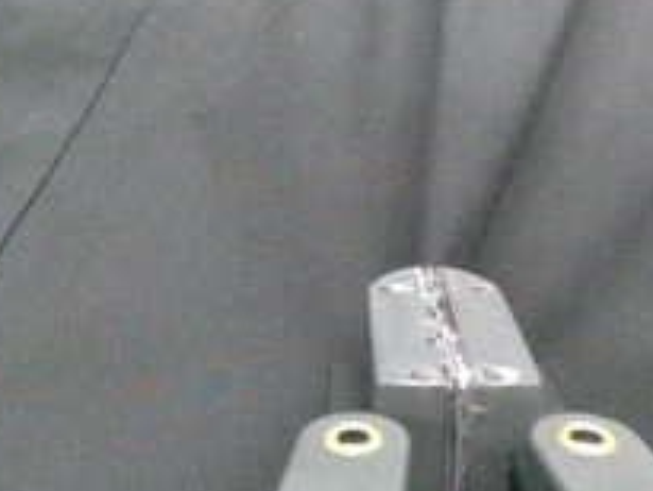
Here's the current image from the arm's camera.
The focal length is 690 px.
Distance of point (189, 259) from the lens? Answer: about 17.2 cm
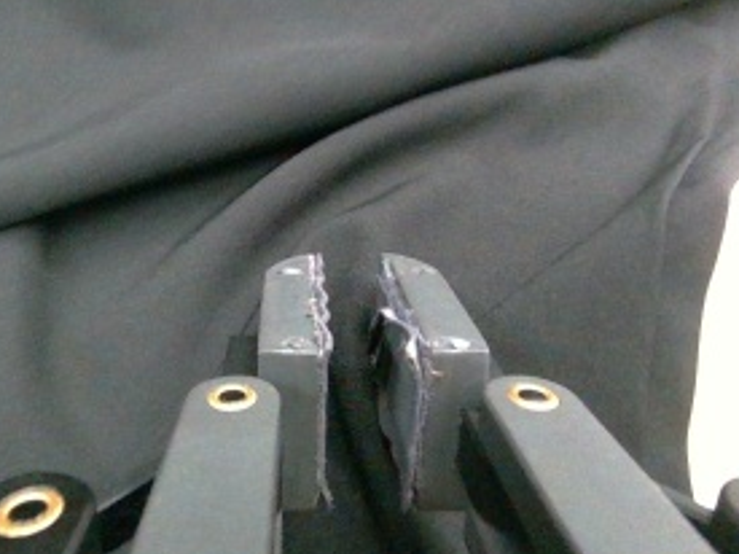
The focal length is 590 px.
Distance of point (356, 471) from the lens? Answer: about 9.9 cm
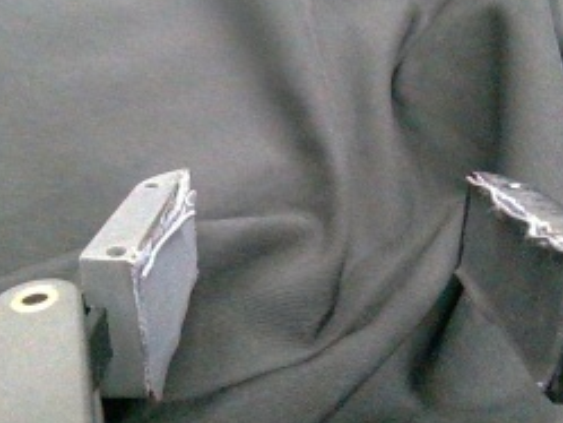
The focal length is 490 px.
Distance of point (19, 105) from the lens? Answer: about 12.4 cm
